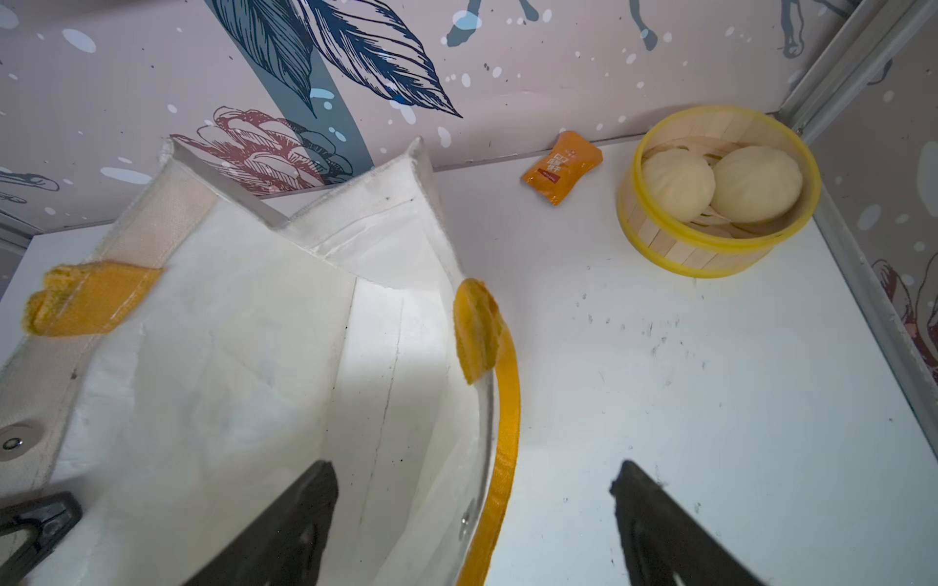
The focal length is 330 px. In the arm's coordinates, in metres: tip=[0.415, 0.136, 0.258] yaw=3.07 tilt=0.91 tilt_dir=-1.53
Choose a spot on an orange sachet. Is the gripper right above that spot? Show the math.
Orange sachet: at (561, 167)
Spot straight below the gripper: (507, 461)
Offset right in the image ~ 0.083 m
Offset up in the image ~ 0.315 m
Image right, in the arm's axes = (cos(yaw), sin(yaw)) = (cos(3.07), sin(3.07)) = (-0.997, 0.072)
Image up, in the arm's axes = (-sin(yaw), cos(yaw)) = (-0.072, -0.997)
Move = offset right * image right + offset up * image up = 0.083 * (-0.997, 0.072) + 0.315 * (-0.072, -0.997) = (-0.105, -0.308) m
New position = tip + move = (0.415, 0.136) + (-0.105, -0.308) = (0.310, -0.172) m
Length of the move = sqrt((-0.105)**2 + (-0.308)**2) = 0.325 m
Lined up (within 0.02 m)? 0.325 >= 0.02, so no
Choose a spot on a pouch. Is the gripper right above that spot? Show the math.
Pouch: at (228, 380)
Spot straight below the gripper: (507, 461)
Offset right in the image ~ -0.204 m
Offset up in the image ~ 0.052 m
Image right, in the arm's axes = (cos(yaw), sin(yaw)) = (cos(3.07), sin(3.07)) = (-0.997, 0.072)
Image up, in the arm's axes = (-sin(yaw), cos(yaw)) = (-0.072, -0.997)
Move = offset right * image right + offset up * image up = -0.204 * (-0.997, 0.072) + 0.052 * (-0.072, -0.997) = (0.200, -0.067) m
New position = tip + move = (0.415, 0.136) + (0.200, -0.067) = (0.615, 0.069) m
Length of the move = sqrt(0.200**2 + (-0.067)**2) = 0.211 m
Lined up (within 0.02 m)? 0.211 >= 0.02, so no
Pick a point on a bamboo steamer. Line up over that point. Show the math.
Bamboo steamer: at (660, 243)
Spot straight below the gripper: (507, 461)
Offset right in the image ~ 0.169 m
Offset up in the image ~ 0.194 m
Image right, in the arm's axes = (cos(yaw), sin(yaw)) = (cos(3.07), sin(3.07)) = (-0.997, 0.072)
Image up, in the arm's axes = (-sin(yaw), cos(yaw)) = (-0.072, -0.997)
Move = offset right * image right + offset up * image up = 0.169 * (-0.997, 0.072) + 0.194 * (-0.072, -0.997) = (-0.182, -0.181) m
New position = tip + move = (0.415, 0.136) + (-0.182, -0.181) = (0.233, -0.045) m
Length of the move = sqrt((-0.182)**2 + (-0.181)**2) = 0.257 m
Lined up before moving (within 0.02 m)? 0.257 >= 0.02, so no
